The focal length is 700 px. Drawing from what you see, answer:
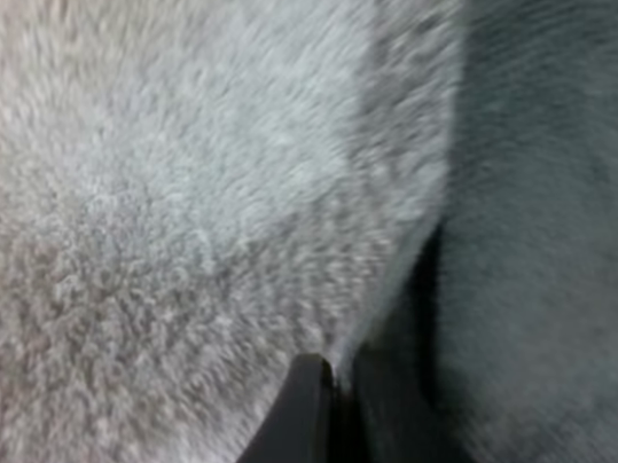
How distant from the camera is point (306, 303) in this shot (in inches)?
6.30

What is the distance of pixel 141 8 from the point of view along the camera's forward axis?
13.3 centimetres

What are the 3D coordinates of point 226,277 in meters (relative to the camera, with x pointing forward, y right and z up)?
(0.152, -0.018, -0.010)

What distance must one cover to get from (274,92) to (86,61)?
0.04 m

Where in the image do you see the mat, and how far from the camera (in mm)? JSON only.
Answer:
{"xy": [162, 172], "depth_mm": 142}

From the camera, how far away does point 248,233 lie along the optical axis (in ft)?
0.50

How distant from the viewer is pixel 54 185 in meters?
0.14

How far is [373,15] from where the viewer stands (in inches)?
5.93

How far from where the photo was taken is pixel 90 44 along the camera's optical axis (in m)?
0.13

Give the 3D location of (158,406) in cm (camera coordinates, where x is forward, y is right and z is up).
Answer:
(15.2, -3.3, -3.8)

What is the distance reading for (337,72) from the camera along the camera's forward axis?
15.1 centimetres

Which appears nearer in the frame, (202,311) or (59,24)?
(59,24)

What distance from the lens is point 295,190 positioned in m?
0.15

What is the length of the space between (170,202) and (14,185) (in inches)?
1.15
